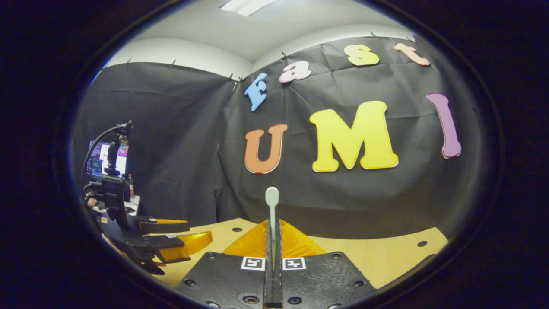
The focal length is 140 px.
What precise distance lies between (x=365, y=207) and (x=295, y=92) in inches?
28.86

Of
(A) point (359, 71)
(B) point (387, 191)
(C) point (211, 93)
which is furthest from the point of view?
(C) point (211, 93)

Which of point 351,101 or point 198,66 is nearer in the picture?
point 351,101

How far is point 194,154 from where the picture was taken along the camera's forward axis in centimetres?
90.9

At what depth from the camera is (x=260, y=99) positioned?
0.91 m

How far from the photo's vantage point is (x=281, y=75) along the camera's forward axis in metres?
0.83

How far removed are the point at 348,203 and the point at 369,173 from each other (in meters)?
0.15

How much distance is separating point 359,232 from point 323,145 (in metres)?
0.43

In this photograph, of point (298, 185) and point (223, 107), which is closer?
point (298, 185)

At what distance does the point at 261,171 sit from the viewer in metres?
0.73

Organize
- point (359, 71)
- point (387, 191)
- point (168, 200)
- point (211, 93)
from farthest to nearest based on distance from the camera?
point (211, 93)
point (168, 200)
point (359, 71)
point (387, 191)

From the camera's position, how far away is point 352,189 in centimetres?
42.5

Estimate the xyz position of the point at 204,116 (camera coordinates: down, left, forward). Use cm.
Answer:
(-35.6, 57.7, 100.4)

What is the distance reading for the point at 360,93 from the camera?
482 mm

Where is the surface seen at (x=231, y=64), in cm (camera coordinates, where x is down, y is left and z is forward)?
(-143.0, 59.8, 147.9)

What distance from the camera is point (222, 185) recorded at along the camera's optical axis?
952 millimetres

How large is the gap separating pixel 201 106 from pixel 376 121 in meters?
1.20

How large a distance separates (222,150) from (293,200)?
70.4 cm

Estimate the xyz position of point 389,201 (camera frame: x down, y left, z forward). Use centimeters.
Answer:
(17.5, -39.1, 32.2)

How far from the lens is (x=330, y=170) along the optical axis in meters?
0.50

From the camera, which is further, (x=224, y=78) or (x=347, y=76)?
(x=224, y=78)

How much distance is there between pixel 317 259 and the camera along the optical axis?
0.199 feet

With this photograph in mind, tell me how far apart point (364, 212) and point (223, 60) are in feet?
7.38
